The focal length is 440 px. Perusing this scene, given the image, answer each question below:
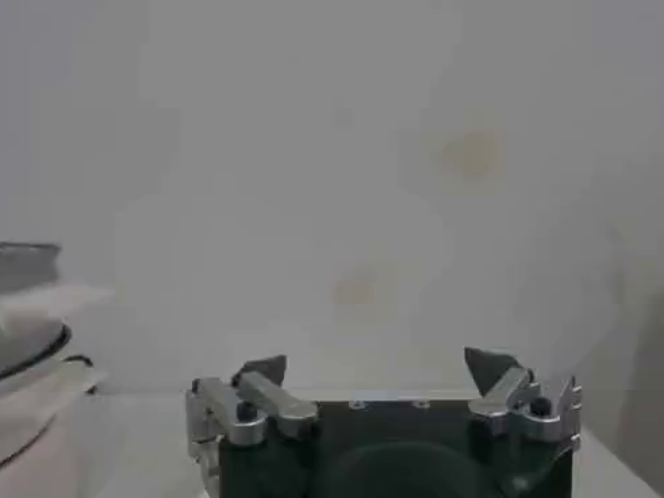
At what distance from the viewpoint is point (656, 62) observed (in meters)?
0.564

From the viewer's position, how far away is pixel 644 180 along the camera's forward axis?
584mm

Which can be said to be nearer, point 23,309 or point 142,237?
point 23,309

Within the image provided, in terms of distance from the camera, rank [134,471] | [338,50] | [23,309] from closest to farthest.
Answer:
[23,309] < [134,471] < [338,50]

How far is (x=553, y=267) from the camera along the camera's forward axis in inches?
23.63

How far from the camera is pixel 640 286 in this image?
1.980ft

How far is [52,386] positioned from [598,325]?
0.651 m

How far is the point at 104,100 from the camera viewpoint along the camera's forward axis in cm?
58.6

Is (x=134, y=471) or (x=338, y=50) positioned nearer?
(x=134, y=471)

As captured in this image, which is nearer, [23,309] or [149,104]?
[23,309]

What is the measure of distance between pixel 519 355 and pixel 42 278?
0.575m

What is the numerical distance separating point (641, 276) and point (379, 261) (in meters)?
0.380

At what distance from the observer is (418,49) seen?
56.7 centimetres

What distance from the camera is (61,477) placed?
1.182 feet

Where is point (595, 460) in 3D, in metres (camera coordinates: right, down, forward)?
(0.273, 0.219, 0.433)

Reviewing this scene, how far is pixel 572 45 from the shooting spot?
1.846 feet

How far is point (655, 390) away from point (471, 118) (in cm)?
49.0

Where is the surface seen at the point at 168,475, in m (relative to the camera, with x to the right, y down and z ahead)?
(-0.156, 0.216, 0.423)

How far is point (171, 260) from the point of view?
1.988 feet

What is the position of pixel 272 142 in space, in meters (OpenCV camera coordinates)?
(-0.077, -0.139, 0.585)

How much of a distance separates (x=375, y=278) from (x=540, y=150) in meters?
0.282

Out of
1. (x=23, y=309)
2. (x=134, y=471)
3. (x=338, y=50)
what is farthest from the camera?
(x=338, y=50)

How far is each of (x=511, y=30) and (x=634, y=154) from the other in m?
0.240
